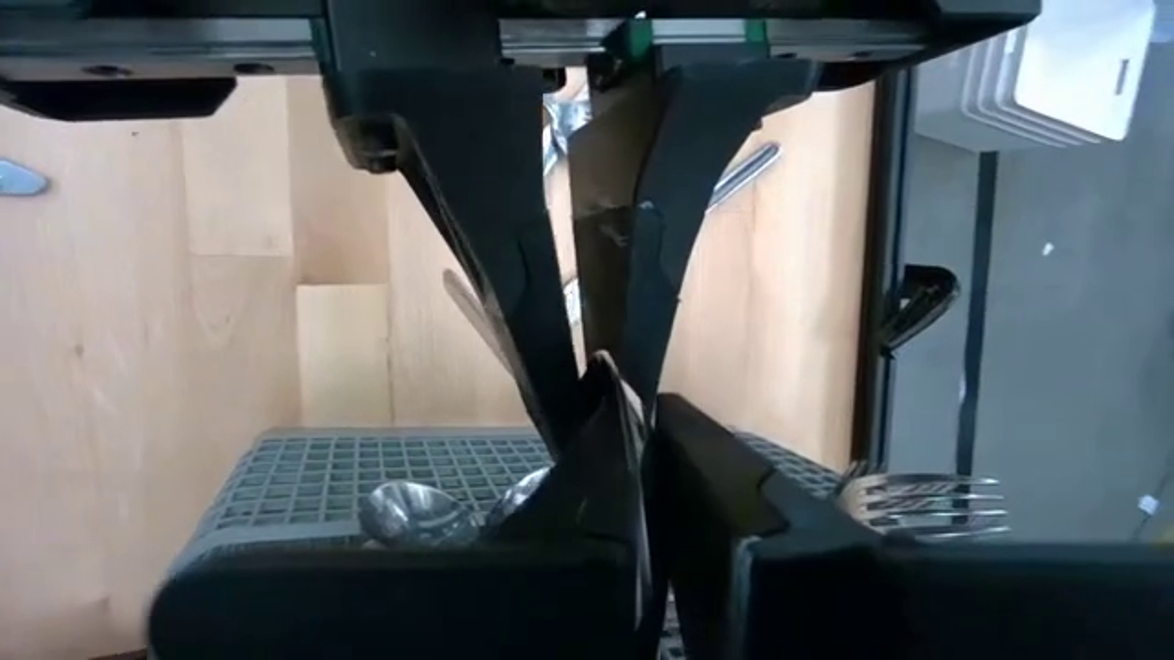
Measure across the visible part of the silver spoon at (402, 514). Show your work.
Actual size: about 4.2 cm
Opposite edges: (360, 514), (472, 514)
Apparent size = 472 - 360 = 112 px
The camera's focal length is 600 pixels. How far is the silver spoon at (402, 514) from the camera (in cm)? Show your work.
Depth = focal length * actual size / apparent size = 600 * 4.2 / 112 = 22.5 cm
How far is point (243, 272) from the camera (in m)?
0.300
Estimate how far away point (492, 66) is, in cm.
8.6
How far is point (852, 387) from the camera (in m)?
0.450
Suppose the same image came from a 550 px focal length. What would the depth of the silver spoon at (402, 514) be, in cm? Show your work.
Depth = focal length * actual size / apparent size = 550 * 4.2 / 112 = 20.6 cm
